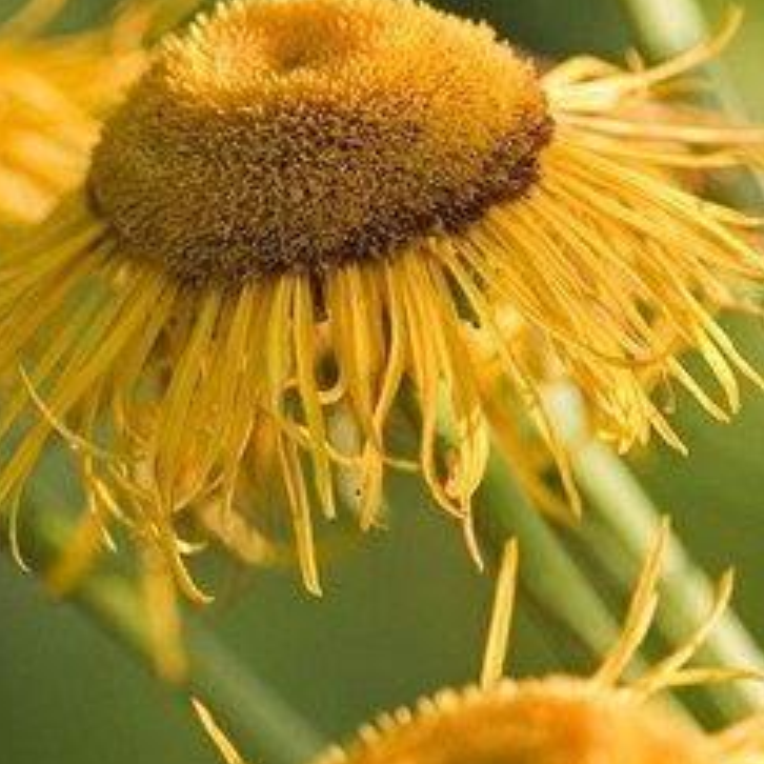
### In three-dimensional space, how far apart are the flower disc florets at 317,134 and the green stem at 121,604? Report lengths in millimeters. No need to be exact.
47 mm.

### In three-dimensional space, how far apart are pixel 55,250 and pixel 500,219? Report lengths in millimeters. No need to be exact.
32 mm.

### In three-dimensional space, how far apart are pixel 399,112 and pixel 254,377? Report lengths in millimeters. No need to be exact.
19 mm.

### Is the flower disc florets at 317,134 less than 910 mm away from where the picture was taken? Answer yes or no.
Yes.

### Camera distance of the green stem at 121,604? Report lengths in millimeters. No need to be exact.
424 mm.

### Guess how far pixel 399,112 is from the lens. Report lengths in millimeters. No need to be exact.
396 mm.

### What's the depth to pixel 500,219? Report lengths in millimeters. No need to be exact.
398 mm.

